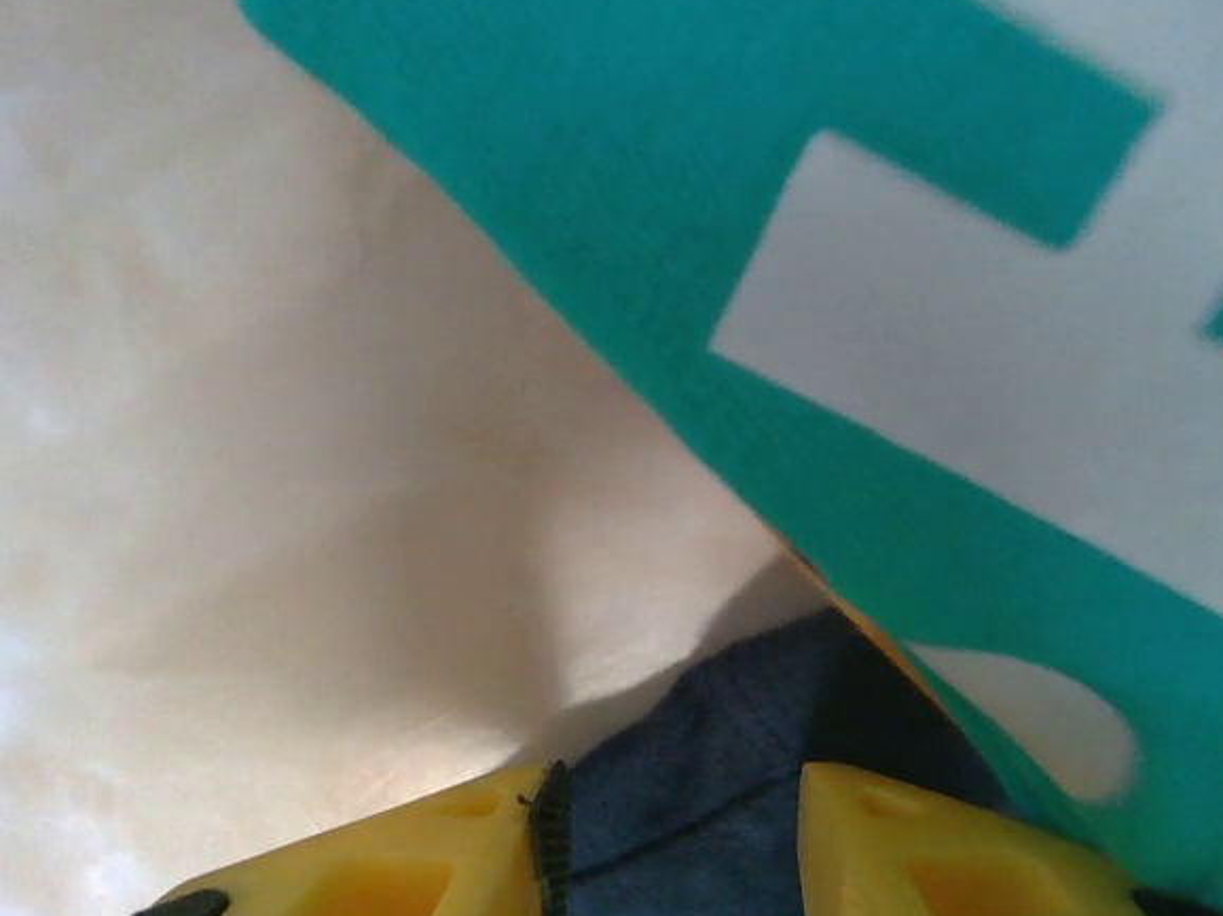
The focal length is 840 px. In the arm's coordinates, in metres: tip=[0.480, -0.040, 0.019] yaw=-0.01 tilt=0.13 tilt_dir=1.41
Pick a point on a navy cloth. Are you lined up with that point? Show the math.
Navy cloth: at (684, 887)
Spot straight below the gripper: (681, 769)
Error right in the picture ≈ 0.000 m
Error up in the picture ≈ -0.017 m
Picture right, in the arm's axes = (cos(yaw), sin(yaw)) = (cos(-0.01), sin(-0.01)) = (1.000, -0.010)
Picture up, in the arm's axes = (-sin(yaw), cos(yaw)) = (0.010, 1.000)
Move = error right × picture right + error up × picture up = 0.000 × (1.000, -0.010) + (-0.017) × (0.010, 1.000) = (0.000, -0.017) m
Target = tip + move = (0.480, -0.040) + (0.000, -0.017) = (0.480, -0.057) m
Distance to move = √(0.000² + (-0.017)²) = 0.017 m
Lined up (within 0.02 m)? 0.017 < 0.02, so yes
